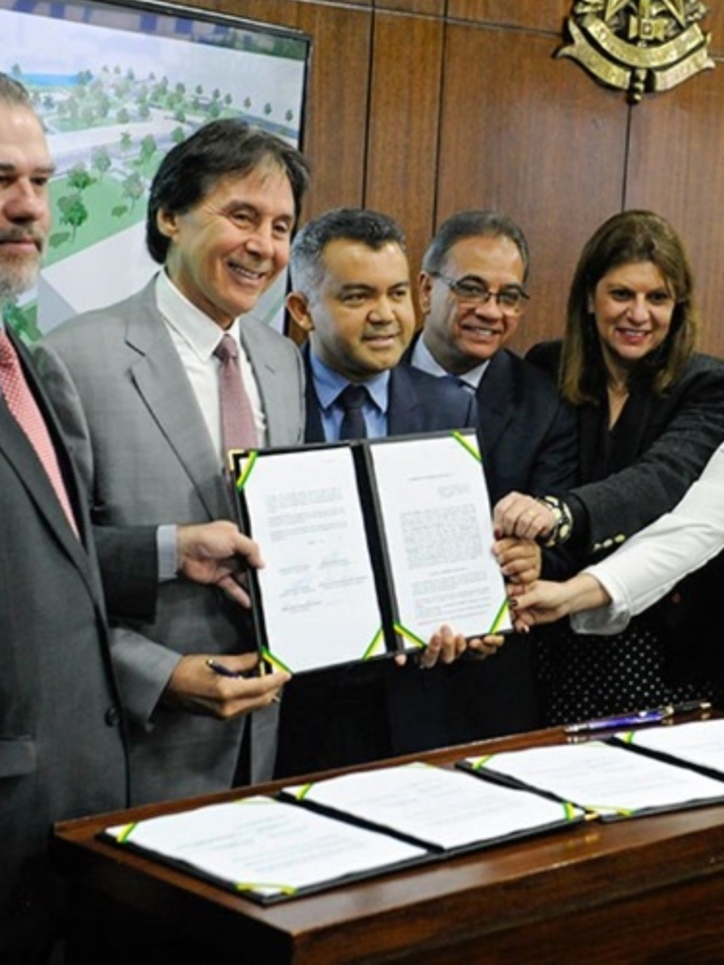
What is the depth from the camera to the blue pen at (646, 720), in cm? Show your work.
Edge pixels: (566, 733), (712, 706)
Actual size across the view ≈ 24.2 cm
Size in pixels = sqrt((712 - 566)^2 + (733 - 706)^2) = 148 px
Focal length ≈ 1750 px
Depth = focal length * actual size / size in pixels = 1750 * 24.2 / 148 = 286.1 cm
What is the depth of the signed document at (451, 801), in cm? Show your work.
Edge pixels: (282, 790), (583, 818)
Actual size across the view ≈ 39.9 cm
Size in pixels = sqrt((583 - 282)^2 + (818 - 790)^2) = 302 px
Depth = focal length * actual size / size in pixels = 1750 * 39.9 / 302 = 231.2 cm
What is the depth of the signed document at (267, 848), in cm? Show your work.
Edge pixels: (104, 832), (427, 858)
Actual size across the view ≈ 39.3 cm
Size in pixels = sqrt((427 - 104)^2 + (858 - 832)^2) = 324 px
Depth = focal length * actual size / size in pixels = 1750 * 39.3 / 324 = 212.3 cm
